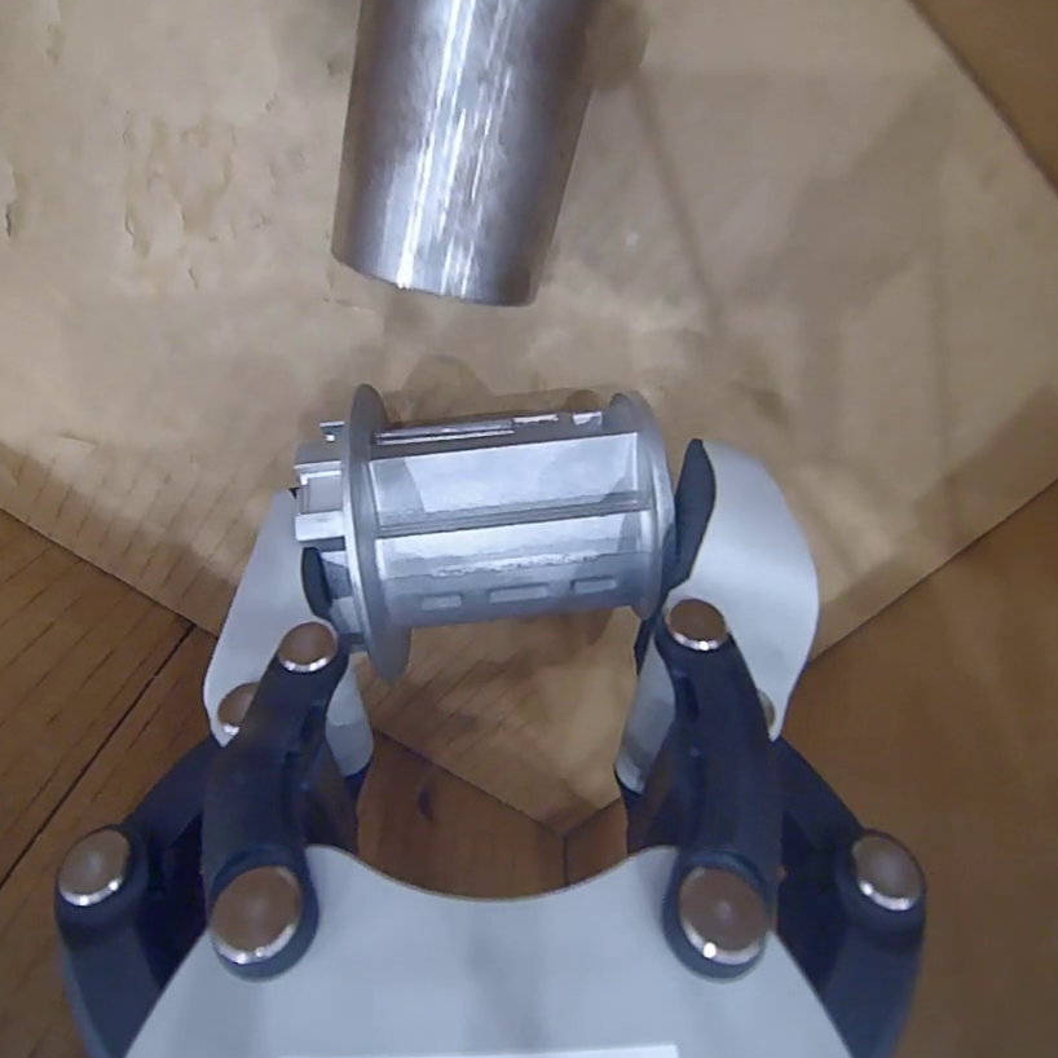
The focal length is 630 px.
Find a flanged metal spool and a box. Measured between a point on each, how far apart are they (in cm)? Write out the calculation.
Flanged metal spool: pixel (485, 501), depth ≈ 10.5 cm
Box: pixel (1003, 36), depth ≈ 9.3 cm
Difference across the image ≈ 11.4 cm
Depth difference = 10.5 - 9.3 = 1.2 cm
Straight-line distance = sqrt(difference across the image^2 + depth difference^2) = sqrt(11.4^2 + 1.2^2) = 11.5 cm
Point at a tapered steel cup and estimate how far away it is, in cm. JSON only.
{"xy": [466, 102], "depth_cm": 9.1}
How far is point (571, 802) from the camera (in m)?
0.209
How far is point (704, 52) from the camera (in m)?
0.113
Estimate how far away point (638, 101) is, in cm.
11.7
